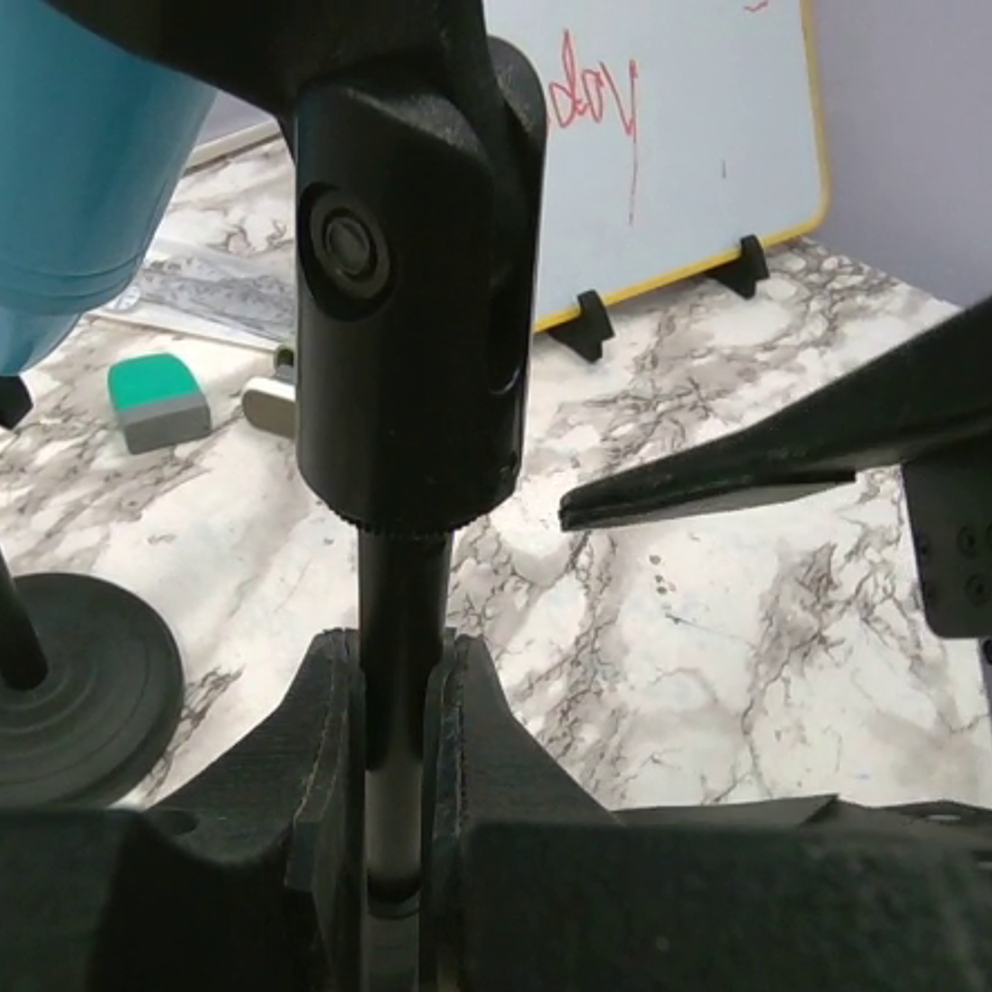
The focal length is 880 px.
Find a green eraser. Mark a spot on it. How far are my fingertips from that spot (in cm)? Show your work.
Where the fingertips would meet: pixel (408, 659), depth: about 14.9 cm
Green eraser: pixel (155, 392), depth: about 44.2 cm
Ahead = object depth - fingertip depth = 44.2 - 14.9 = 29.3 cm
Right of the fingertips: about -14.1 cm
Down from the fingertips: about -9.7 cm
Distance = sqrt(ahead^2 + right^2 + down^2) = sqrt(29.3^2 + (-14.1)^2 + (-9.7)^2) = 33.9 cm
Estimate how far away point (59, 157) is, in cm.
9.8
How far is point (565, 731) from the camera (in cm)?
36.9
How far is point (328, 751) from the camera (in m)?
0.093
